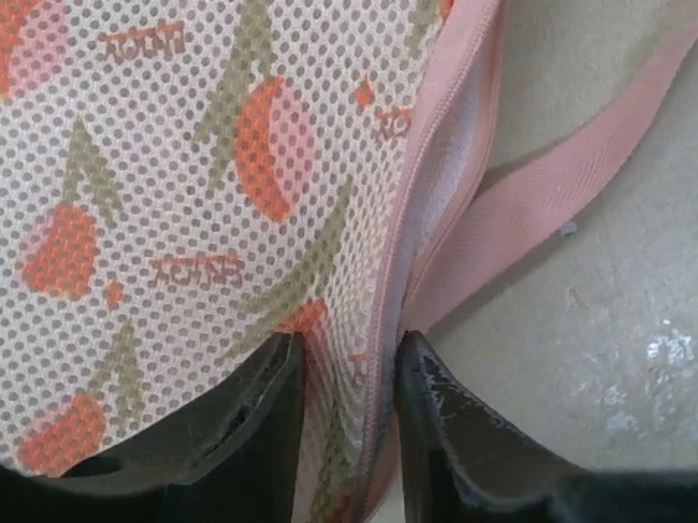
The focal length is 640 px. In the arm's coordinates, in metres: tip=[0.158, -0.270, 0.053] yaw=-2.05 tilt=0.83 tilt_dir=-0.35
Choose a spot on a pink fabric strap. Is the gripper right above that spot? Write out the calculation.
Pink fabric strap: pixel (517, 212)
Spot straight below the gripper: (350, 342)
Offset right in the image ≈ 0.041 m
Offset up in the image ≈ 0.032 m
Image right, in the arm's axes = (cos(yaw), sin(yaw)) = (cos(-2.05), sin(-2.05)) = (-0.461, -0.887)
Image up, in the arm's axes = (-sin(yaw), cos(yaw)) = (0.887, -0.461)
Move = offset right × image right + offset up × image up = 0.041 × (-0.461, -0.887) + 0.032 × (0.887, -0.461) = (0.009, -0.051) m
Target = tip + move = (0.158, -0.270) + (0.009, -0.051) = (0.167, -0.321) m
Distance to move = √(0.009² + (-0.051)²) = 0.052 m
Lined up (within 0.02 m)? 0.052 ≥ 0.02, so no
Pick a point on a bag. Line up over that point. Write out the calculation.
Bag: pixel (168, 152)
Spot straight below the gripper: (350, 342)
Offset right in the image ≈ -0.042 m
Offset up in the image ≈ 0.045 m
Image right, in the arm's axes = (cos(yaw), sin(yaw)) = (cos(-2.05), sin(-2.05)) = (-0.461, -0.887)
Image up, in the arm's axes = (-sin(yaw), cos(yaw)) = (0.887, -0.461)
Move = offset right × image right + offset up × image up = -0.042 × (-0.461, -0.887) + 0.045 × (0.887, -0.461) = (0.059, 0.017) m
Target = tip + move = (0.158, -0.270) + (0.059, 0.017) = (0.217, -0.253) m
Distance to move = √(0.059² + 0.017²) = 0.061 m
Lined up before moving (within 0.02 m)? 0.061 ≥ 0.02, so no
